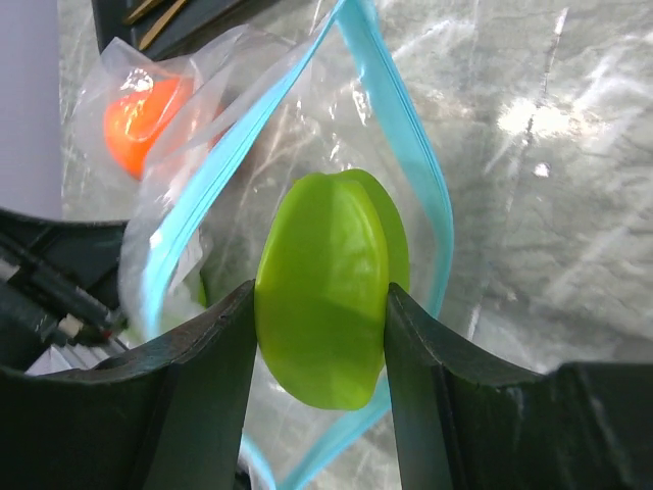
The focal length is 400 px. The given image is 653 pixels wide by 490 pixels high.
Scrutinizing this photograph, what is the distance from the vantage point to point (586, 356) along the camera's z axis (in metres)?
0.161

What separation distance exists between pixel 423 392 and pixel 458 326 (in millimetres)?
126

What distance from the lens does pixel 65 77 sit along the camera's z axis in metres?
0.437

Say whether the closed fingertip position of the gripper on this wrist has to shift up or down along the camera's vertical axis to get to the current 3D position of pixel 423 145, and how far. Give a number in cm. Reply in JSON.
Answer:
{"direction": "up", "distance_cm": 6.4}

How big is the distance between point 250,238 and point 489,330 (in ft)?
0.546

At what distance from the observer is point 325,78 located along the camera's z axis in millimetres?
223

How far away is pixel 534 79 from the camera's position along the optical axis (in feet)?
0.528

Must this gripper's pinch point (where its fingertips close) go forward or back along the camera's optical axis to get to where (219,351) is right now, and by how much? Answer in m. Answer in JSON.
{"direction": "back", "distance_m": 0.053}

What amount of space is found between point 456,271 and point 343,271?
3.13 inches

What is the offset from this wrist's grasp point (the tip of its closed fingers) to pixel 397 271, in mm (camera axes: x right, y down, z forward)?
(29, -8, 4)

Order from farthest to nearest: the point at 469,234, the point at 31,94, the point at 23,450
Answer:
the point at 31,94 → the point at 469,234 → the point at 23,450

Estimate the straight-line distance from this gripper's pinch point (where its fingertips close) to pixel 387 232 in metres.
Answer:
0.034

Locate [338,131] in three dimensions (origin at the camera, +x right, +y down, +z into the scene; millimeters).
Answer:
(2, -62, 223)

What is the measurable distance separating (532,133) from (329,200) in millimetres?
93

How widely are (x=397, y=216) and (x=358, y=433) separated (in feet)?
0.457

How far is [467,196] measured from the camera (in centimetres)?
18.3

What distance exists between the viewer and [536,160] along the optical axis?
0.164 meters

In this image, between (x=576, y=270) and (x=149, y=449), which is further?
(x=576, y=270)

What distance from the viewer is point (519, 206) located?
0.557 ft

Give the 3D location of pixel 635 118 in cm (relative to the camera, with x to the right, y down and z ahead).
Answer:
(10.8, -4.5, 14.3)

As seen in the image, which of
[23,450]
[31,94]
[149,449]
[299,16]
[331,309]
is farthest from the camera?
[31,94]

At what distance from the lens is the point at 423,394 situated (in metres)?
0.075

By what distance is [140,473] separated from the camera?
64mm

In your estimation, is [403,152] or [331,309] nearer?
[331,309]

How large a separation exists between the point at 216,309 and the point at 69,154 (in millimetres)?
451

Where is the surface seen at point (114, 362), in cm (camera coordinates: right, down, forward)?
(-4.2, 2.3, 7.7)

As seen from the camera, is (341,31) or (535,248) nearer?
(535,248)
